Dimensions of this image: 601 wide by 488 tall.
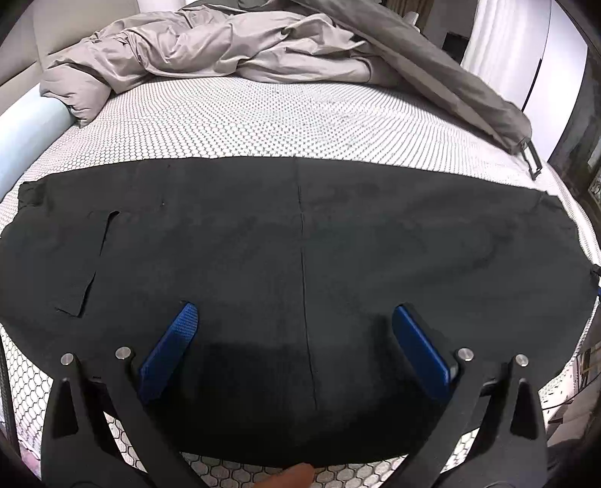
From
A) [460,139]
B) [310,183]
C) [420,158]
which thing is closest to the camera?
[310,183]

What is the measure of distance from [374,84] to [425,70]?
197mm

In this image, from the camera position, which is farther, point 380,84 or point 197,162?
point 380,84

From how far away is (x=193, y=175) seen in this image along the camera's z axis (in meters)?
0.205

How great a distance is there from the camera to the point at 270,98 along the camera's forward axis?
0.447 m

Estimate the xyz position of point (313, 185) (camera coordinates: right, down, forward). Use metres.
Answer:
(0.012, -0.054, 0.215)

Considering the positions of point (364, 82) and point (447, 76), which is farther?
point (364, 82)

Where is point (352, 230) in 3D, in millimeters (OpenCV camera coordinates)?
(41, -10, 185)

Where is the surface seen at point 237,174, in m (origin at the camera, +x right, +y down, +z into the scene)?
(-0.059, -0.066, 0.211)

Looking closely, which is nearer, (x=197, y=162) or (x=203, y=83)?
(x=197, y=162)

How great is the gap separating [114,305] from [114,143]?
0.334 metres

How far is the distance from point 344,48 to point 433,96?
0.927 ft

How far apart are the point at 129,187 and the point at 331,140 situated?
286 millimetres

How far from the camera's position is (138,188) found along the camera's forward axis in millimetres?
189

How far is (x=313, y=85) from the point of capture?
0.525 metres

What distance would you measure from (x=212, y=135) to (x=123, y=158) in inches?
5.61

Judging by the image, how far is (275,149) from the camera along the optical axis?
0.299 metres

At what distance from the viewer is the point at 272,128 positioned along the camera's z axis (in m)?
0.341

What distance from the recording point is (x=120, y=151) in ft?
0.878

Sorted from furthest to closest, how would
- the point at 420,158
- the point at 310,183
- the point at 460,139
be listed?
the point at 460,139 → the point at 420,158 → the point at 310,183

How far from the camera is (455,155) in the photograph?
422 mm

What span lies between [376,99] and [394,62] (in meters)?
0.129

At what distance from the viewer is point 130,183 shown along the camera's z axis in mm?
193
